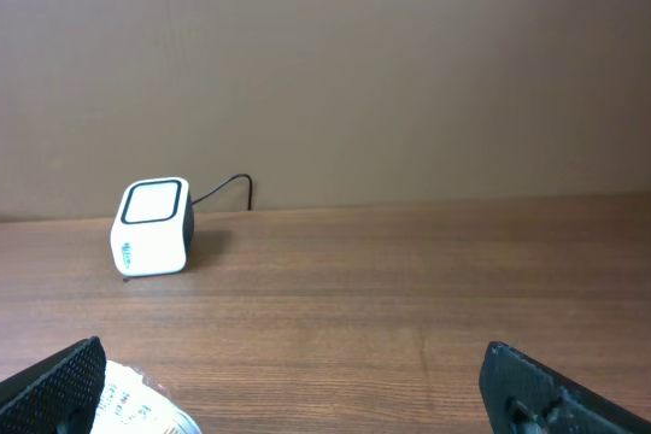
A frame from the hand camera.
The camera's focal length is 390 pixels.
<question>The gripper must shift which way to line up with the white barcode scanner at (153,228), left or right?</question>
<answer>Left.</answer>
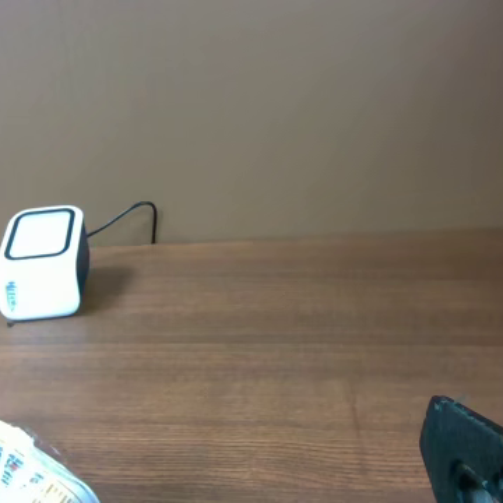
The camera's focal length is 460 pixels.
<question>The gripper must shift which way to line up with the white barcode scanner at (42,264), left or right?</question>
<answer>Left.</answer>
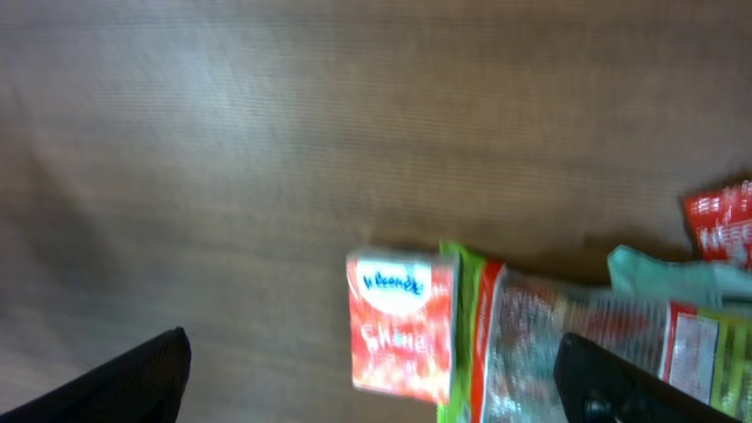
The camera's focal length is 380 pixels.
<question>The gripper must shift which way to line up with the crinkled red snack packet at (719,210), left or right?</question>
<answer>Right.</answer>
